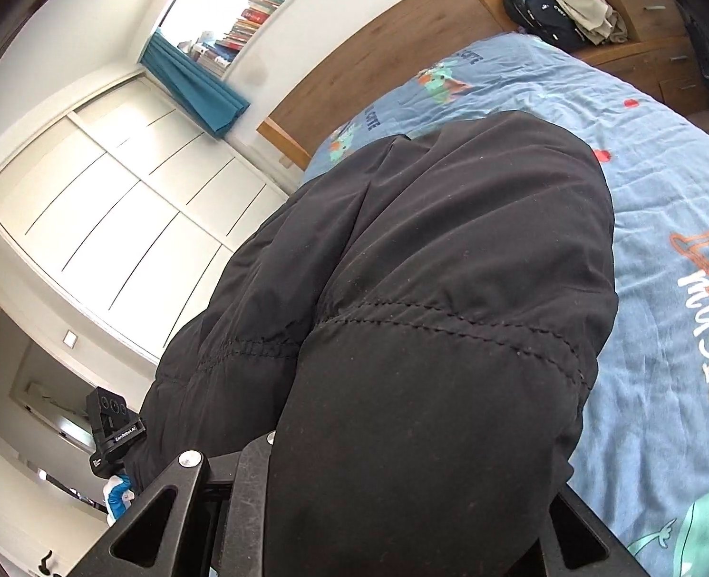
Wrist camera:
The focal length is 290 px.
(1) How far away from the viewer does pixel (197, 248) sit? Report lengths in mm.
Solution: Roughly 1266 millimeters.
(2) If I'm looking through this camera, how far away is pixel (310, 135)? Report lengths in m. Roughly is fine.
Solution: Roughly 1.49 meters.
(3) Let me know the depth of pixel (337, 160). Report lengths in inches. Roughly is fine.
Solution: Roughly 47 inches.
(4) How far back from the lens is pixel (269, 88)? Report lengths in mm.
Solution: Roughly 1318 millimeters.
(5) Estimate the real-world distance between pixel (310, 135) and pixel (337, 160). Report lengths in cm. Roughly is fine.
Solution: Roughly 47 centimeters.
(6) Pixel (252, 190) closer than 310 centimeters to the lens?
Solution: Yes.
